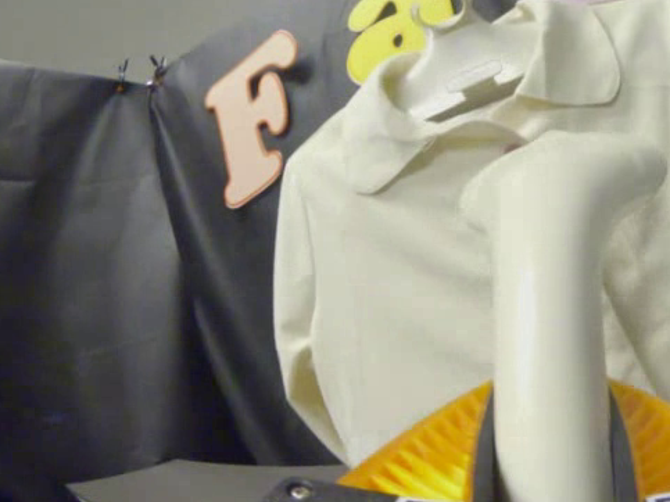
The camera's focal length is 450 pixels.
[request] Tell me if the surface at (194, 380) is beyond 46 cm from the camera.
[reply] Yes
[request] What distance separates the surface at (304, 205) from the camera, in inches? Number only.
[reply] 15.0
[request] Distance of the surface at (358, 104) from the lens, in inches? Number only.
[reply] 14.1
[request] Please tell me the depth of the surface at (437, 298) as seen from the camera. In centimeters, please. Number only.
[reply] 30.0
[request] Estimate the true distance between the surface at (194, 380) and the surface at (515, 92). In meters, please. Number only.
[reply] 0.772
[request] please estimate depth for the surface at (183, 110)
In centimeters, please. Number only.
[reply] 97.3
